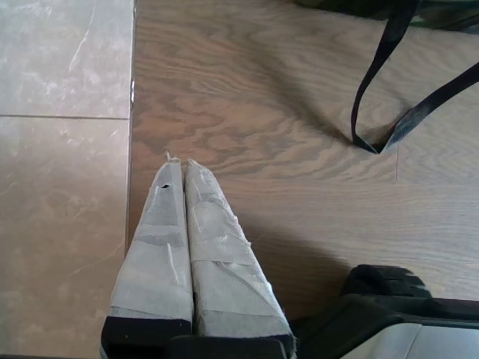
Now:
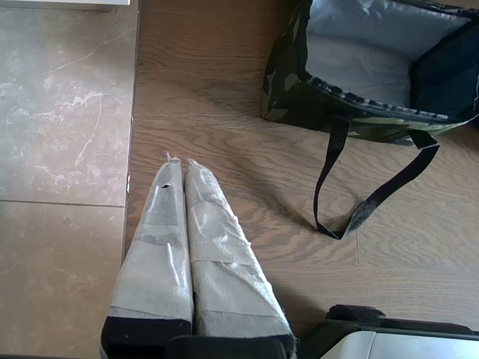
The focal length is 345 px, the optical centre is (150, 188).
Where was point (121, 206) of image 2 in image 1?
[125, 118]
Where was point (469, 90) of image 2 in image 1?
out of view
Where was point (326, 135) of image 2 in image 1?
[378, 23]
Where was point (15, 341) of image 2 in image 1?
[19, 264]
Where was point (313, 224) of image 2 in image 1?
[348, 137]
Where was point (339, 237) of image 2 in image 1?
[378, 151]
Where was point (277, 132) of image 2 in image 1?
[315, 22]
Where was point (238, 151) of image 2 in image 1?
[265, 48]
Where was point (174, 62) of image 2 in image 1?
out of view
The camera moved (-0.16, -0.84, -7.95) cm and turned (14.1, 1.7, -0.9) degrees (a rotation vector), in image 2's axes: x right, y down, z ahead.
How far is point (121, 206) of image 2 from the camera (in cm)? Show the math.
Same point in image 1: (125, 118)
Lens distortion: small
Without the rotation = (125, 118) rotated by (-14.1, -1.7, 0.9) degrees = (116, 203)
Parallax in x = 116 - 121 = -5 px, too small to triangulate
Estimated depth ~ 65.3 cm
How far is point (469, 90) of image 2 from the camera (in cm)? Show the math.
Same point in image 1: out of view, so can't triangulate
Estimated depth ~ 54.0 cm
